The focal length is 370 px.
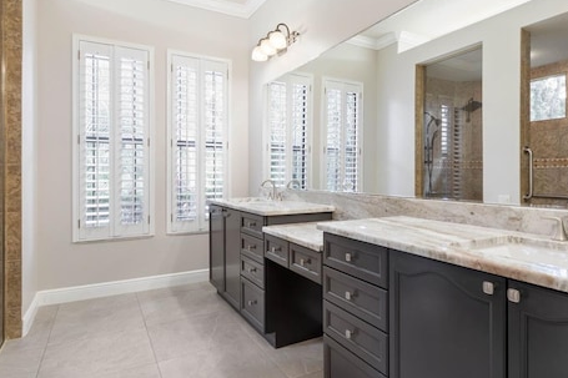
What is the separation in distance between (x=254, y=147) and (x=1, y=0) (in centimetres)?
232

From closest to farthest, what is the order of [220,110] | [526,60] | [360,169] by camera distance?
[526,60] → [360,169] → [220,110]

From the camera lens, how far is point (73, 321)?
307 cm

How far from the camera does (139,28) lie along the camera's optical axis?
3.66 meters

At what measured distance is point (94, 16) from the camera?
11.5 feet

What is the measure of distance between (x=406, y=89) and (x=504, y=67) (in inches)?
25.1

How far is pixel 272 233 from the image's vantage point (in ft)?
7.92

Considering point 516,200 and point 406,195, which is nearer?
point 516,200

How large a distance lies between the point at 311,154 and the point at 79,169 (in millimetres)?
2118

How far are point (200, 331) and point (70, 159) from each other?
1.97m

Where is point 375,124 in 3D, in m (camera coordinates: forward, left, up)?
(2.45, -0.62, 0.44)

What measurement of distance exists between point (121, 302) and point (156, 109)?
6.08 ft

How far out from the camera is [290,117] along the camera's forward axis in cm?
339

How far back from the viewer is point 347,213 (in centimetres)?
274

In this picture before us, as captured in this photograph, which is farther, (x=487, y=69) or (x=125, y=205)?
(x=125, y=205)

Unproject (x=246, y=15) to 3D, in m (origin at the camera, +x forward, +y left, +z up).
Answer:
(4.10, 0.41, 1.95)

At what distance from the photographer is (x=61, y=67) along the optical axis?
3393 mm

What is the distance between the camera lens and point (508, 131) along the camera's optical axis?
63.3 inches

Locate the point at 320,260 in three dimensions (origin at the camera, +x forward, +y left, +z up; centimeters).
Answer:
(199, -20, -38)

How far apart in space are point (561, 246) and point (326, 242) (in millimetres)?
955

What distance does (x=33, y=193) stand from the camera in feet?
10.6

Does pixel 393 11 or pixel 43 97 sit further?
pixel 43 97

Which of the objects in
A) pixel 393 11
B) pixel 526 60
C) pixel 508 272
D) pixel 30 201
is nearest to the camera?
pixel 508 272
